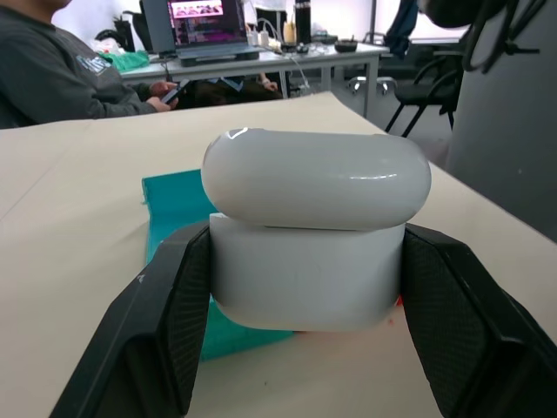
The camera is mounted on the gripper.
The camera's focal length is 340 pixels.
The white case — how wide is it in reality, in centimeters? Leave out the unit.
5.0
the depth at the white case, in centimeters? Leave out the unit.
8.3
